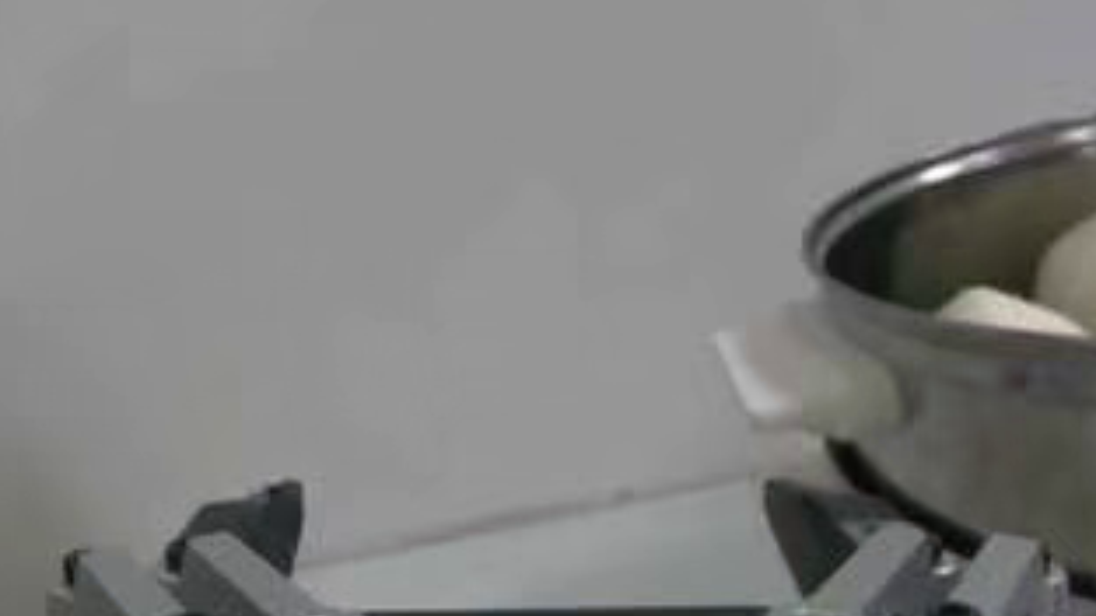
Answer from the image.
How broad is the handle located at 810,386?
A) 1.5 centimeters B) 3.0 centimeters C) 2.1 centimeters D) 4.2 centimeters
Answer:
D
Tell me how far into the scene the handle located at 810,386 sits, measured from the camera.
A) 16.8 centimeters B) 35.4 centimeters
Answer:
B
